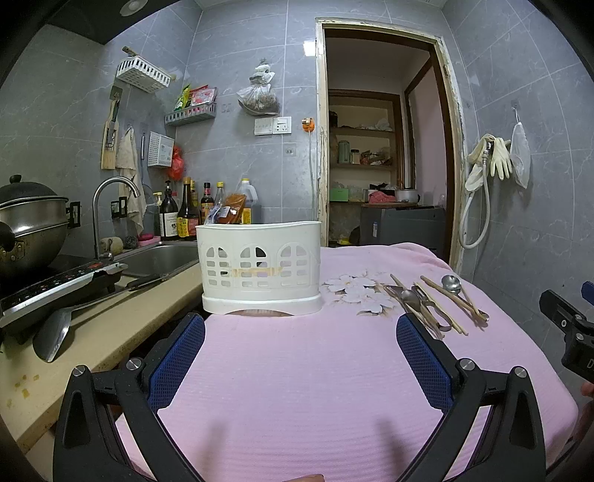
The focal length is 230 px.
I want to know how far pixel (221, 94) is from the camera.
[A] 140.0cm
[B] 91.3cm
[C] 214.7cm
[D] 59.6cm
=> [B] 91.3cm
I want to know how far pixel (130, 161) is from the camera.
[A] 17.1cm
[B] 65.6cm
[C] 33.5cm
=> [B] 65.6cm
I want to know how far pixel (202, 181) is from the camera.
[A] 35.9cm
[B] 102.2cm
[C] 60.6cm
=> [B] 102.2cm
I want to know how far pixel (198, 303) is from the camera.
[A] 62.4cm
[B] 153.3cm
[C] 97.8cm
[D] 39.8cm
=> [D] 39.8cm
